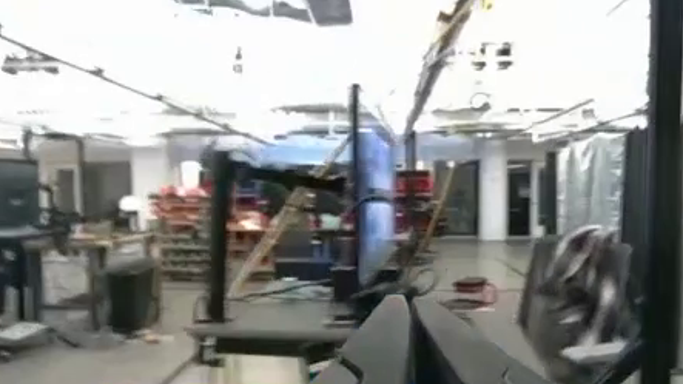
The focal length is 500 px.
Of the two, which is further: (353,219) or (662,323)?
(353,219)

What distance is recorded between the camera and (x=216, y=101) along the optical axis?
503.7 cm

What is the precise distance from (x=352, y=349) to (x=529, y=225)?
17.059 feet

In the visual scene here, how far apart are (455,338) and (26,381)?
3.93m

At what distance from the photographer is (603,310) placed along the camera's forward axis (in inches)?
66.49

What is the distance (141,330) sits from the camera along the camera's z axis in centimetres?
398.2

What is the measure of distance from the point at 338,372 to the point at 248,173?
1123 millimetres

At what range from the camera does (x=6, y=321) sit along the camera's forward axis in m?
3.95

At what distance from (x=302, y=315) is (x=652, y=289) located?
29.71 inches

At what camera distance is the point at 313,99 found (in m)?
4.98

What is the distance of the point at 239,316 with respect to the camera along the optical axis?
117.3 centimetres

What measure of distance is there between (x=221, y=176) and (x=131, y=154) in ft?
14.19

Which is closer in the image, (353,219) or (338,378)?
(338,378)

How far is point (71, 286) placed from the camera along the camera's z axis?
433.1 centimetres

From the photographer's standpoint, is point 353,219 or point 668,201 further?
point 353,219

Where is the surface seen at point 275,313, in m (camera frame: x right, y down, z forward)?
(-0.159, 0.294, 1.194)

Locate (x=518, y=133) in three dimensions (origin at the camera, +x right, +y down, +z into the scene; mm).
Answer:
(1772, -581, 4963)

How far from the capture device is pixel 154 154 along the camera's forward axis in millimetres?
5073

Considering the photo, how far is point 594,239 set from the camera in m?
1.83

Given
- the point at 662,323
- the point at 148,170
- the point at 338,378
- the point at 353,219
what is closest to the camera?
the point at 338,378

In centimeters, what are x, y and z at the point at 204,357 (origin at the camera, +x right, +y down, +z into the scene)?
(-31.5, 38.0, 113.6)

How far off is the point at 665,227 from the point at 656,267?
2.12 inches

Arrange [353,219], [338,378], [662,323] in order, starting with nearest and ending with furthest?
[338,378], [662,323], [353,219]
